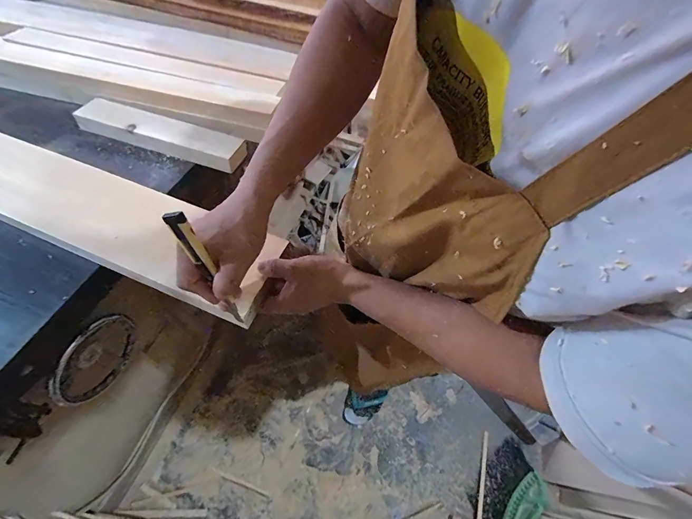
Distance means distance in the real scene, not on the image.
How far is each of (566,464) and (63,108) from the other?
5.475ft

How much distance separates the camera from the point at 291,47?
78.3 cm

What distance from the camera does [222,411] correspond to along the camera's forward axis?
1151mm

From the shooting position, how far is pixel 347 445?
110.6cm

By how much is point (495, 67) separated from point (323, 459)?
118.5cm

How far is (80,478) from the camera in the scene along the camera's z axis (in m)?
0.787

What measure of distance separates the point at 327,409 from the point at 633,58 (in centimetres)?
122.1

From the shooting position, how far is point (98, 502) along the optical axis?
2.757ft

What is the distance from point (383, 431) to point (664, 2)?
1225 millimetres

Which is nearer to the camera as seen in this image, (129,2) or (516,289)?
(516,289)

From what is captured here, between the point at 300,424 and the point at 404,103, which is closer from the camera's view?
the point at 404,103

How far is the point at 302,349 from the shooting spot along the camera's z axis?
1.284 metres

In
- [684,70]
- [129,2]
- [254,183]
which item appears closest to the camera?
[684,70]

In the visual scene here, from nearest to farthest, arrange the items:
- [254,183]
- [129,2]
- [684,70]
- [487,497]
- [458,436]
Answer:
[684,70] → [254,183] → [129,2] → [487,497] → [458,436]

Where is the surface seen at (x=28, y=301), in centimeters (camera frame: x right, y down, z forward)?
(-41.5, 5.5, 43.2)

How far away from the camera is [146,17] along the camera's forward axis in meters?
0.830

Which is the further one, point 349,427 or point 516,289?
point 349,427

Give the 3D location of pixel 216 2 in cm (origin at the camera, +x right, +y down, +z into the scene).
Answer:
(-30.2, -59.9, 77.4)

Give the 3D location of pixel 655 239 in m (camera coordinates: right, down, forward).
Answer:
(0.130, -0.008, 0.139)

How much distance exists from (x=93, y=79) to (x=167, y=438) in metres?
1.025

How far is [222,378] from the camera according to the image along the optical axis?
1204 millimetres

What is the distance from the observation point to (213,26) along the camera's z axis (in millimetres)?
786

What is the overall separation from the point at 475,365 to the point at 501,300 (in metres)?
0.092
